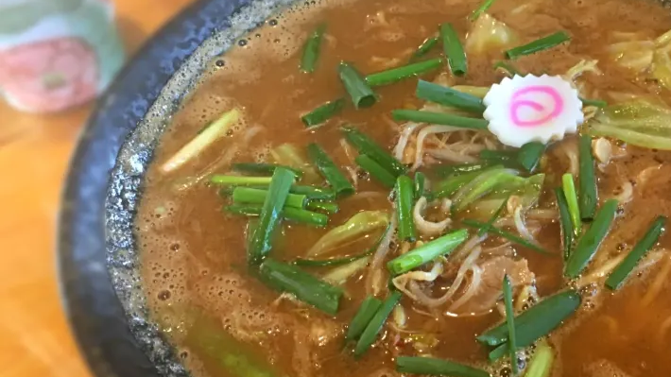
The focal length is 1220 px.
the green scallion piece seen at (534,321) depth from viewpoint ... 36 centimetres.
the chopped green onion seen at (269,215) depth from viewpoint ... 39 centimetres.
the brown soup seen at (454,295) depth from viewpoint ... 37 centimetres.
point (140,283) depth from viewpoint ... 37 centimetres.
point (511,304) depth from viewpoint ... 36 centimetres.
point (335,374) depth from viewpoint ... 36 centimetres.
